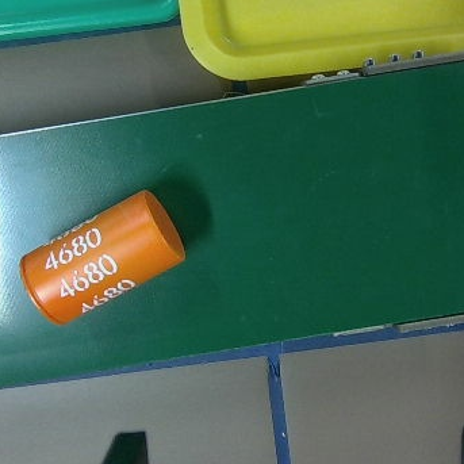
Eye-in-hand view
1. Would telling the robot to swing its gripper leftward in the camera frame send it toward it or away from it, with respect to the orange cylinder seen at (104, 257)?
toward it
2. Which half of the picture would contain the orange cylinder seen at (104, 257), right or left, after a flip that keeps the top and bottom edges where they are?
right
